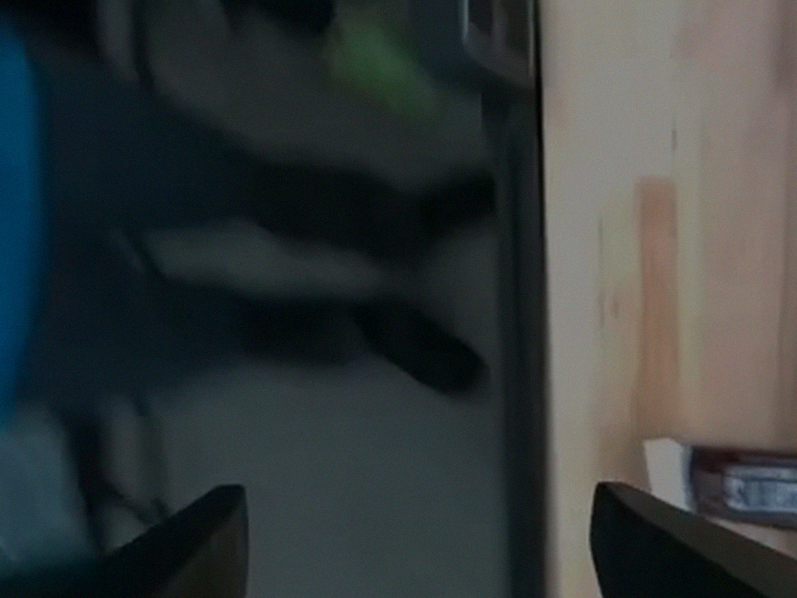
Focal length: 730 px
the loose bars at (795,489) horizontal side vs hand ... right
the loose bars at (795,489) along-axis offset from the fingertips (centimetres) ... 10.7
